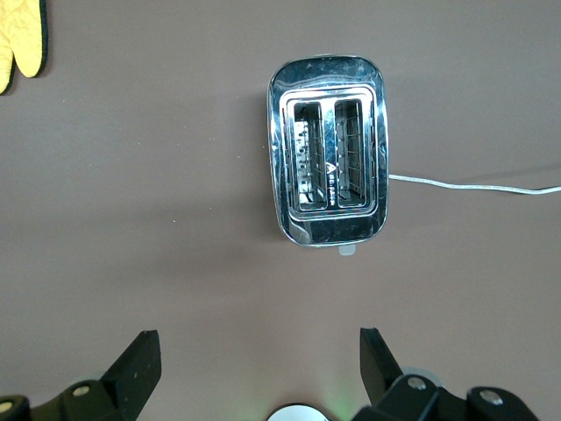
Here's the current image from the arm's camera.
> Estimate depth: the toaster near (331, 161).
Its depth is about 17.5in.
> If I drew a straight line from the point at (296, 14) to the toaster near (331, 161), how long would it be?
I'd say 12.0in.
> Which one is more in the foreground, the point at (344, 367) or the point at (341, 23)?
Going with the point at (341, 23).
